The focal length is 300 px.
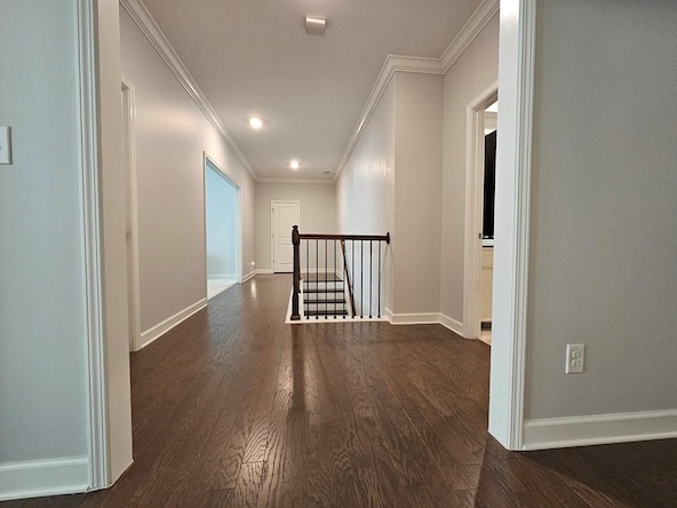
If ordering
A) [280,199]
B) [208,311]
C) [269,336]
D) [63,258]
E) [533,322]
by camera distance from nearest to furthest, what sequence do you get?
[63,258], [533,322], [269,336], [208,311], [280,199]

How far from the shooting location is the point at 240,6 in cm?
222

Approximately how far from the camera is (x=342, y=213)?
693 cm

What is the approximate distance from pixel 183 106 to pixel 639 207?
3.69m

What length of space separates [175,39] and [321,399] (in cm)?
305

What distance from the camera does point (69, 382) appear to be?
3.16ft

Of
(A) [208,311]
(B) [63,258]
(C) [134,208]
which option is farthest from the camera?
(A) [208,311]

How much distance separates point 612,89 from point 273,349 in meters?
2.34

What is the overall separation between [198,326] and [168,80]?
231 cm

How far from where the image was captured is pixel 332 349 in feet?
7.50

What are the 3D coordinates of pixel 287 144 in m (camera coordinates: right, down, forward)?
(-0.92, -1.97, 5.49)

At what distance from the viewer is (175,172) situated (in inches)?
116

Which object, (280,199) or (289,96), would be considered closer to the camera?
(289,96)

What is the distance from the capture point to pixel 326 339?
2.53 m

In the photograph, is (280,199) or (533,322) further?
(280,199)

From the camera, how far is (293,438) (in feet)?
4.03

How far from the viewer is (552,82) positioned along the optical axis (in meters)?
1.14

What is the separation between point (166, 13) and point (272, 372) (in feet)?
8.91

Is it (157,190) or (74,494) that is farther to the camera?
(157,190)

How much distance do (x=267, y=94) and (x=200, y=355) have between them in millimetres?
2969

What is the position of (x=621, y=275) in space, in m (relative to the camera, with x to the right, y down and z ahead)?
(1.13, 0.08, 1.20)

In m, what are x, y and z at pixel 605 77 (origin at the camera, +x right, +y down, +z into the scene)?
(1.03, -0.68, 1.17)

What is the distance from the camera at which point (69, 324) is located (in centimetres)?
96
